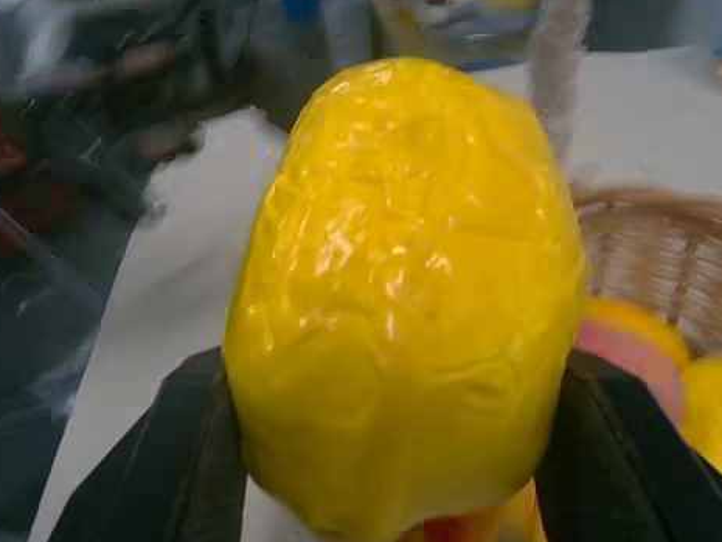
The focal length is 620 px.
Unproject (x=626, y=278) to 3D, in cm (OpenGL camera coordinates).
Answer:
(11.7, -0.4, -27.2)

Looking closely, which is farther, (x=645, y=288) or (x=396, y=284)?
(x=645, y=288)

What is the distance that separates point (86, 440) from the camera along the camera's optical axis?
32.1cm

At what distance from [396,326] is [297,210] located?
0.80 inches

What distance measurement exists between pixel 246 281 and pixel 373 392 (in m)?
0.023

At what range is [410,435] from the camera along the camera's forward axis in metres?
0.071

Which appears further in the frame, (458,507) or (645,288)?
(645,288)

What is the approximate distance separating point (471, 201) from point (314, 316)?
0.025m

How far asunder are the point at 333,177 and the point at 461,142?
18 millimetres

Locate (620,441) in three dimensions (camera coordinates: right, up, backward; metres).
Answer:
(0.028, -0.019, -0.067)

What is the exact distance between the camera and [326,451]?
2.85 inches

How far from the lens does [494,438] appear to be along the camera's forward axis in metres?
0.073

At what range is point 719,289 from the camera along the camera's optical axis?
25.1 cm

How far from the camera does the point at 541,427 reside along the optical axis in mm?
78

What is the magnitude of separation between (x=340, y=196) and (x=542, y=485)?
0.050 m

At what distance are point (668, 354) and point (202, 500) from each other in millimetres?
204

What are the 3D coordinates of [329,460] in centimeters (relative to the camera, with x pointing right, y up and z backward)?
(-0.4, -2.3, -7.3)

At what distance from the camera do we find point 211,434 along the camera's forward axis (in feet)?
0.224

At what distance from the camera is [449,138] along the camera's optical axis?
0.083m

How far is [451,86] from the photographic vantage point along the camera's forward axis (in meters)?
0.091
